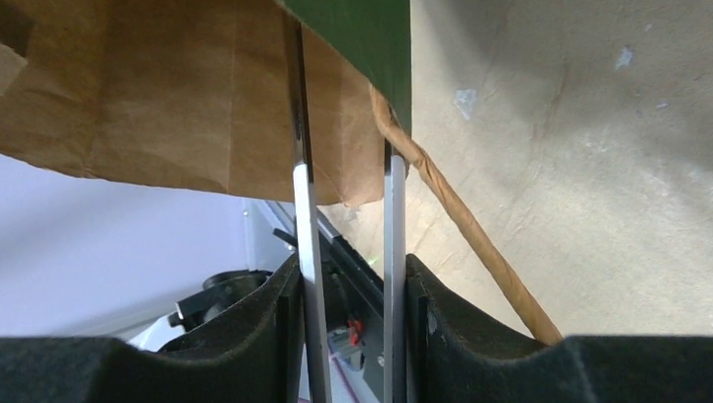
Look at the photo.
Work out how far pixel column 469, row 352 is from pixel column 654, row 47. In metres, please. Return JSON.
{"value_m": 0.152}
I'd like the distance from the camera to pixel column 469, row 352. In metres, please. Return JSON.
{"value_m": 0.060}
Which of the two, pixel column 548, row 36 or pixel column 441, row 305, is further from the camera? Return JSON.
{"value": "pixel column 548, row 36"}
In this image, is pixel column 654, row 47 over 0.1 m away from the camera? Return JSON.
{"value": true}
Give an estimate of the distance between pixel column 441, row 305 and pixel column 548, row 36. In metres, please. Return JSON.
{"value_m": 0.147}
Need the closer of pixel column 519, row 34 and pixel column 438, row 333 to the camera. Return JSON.
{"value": "pixel column 438, row 333"}
